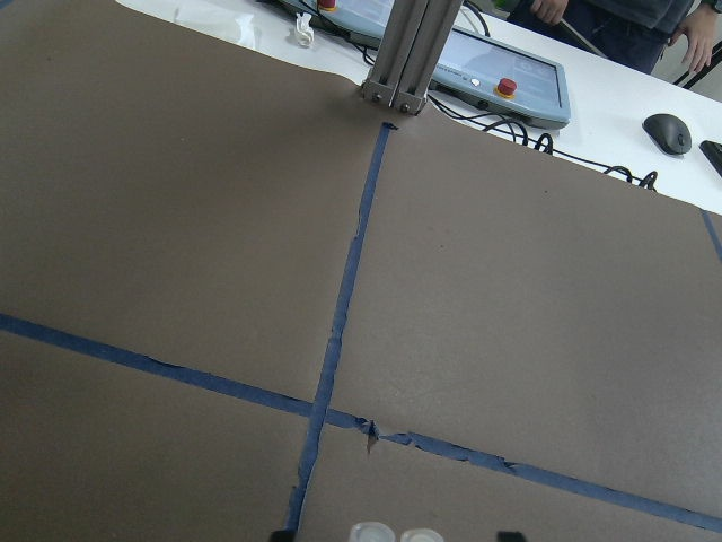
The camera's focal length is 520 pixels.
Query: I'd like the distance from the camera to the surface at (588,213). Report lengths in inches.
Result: Approx. 22.1 in
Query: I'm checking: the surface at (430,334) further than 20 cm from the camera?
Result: Yes
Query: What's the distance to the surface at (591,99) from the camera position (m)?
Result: Approx. 1.024 m
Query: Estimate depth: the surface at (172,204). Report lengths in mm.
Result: Approx. 404 mm
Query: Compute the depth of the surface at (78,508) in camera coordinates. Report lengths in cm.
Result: Approx. 25.8 cm
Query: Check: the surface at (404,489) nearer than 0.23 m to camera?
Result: No
